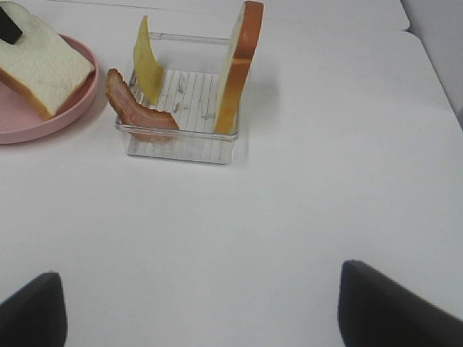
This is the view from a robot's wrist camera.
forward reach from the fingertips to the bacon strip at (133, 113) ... 36.6 centimeters.
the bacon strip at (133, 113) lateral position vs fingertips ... 6.2 centimeters left.
